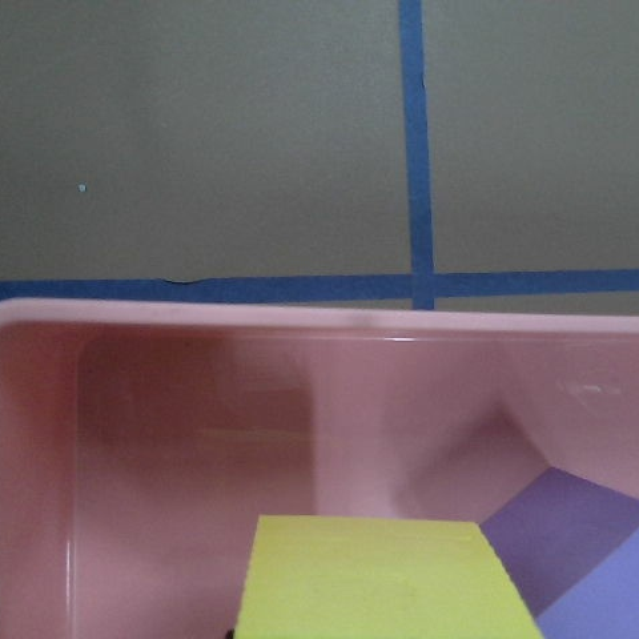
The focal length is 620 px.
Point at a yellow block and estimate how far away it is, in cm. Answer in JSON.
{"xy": [329, 578], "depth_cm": 13.3}
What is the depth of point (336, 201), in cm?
24.1
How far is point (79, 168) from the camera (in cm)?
21.8
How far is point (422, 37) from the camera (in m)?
0.249
